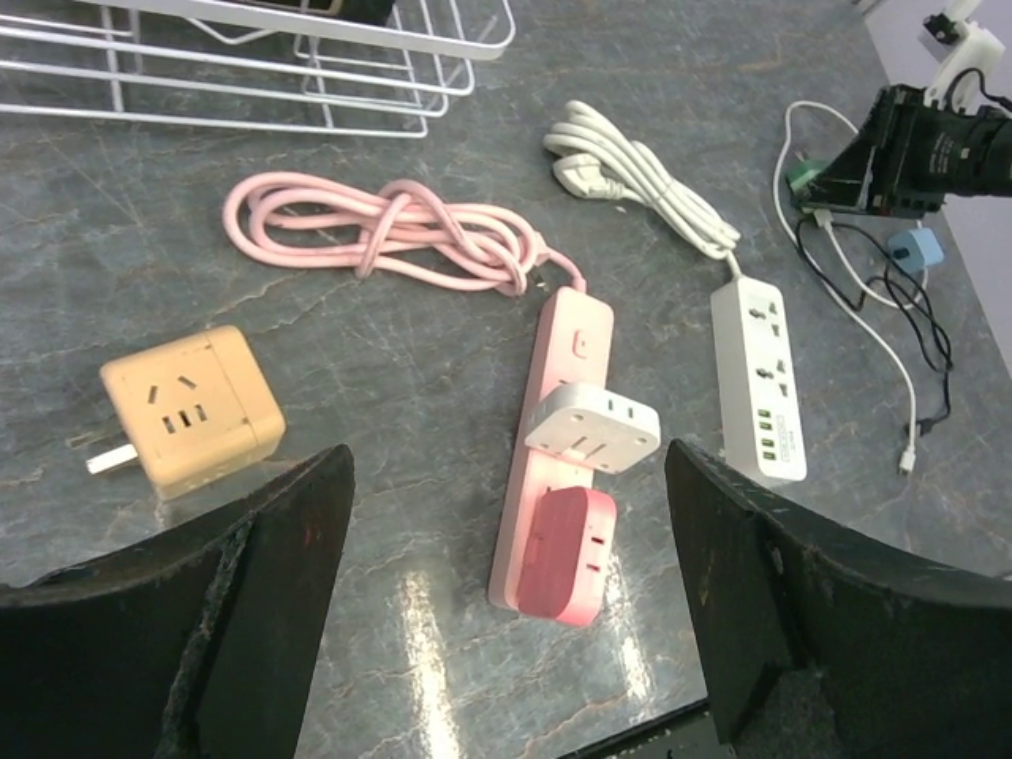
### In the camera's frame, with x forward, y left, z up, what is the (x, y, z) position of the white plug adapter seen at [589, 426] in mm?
(323, -39, -23)

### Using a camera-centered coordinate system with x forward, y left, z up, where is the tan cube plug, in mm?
(257, 132, -13)

